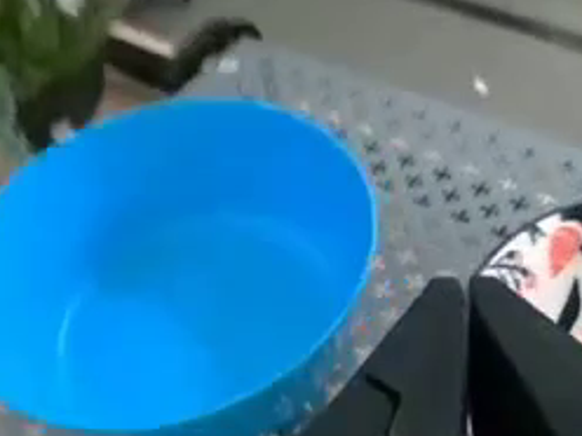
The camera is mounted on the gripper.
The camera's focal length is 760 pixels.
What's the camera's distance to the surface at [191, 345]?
25.3 cm
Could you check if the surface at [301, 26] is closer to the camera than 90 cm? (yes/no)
no
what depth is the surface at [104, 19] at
50.1 cm
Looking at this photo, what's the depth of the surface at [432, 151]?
30.4 cm
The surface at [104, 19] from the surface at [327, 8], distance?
165.5 cm
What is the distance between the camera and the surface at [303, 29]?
202.2 cm
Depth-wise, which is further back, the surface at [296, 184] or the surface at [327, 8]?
the surface at [327, 8]
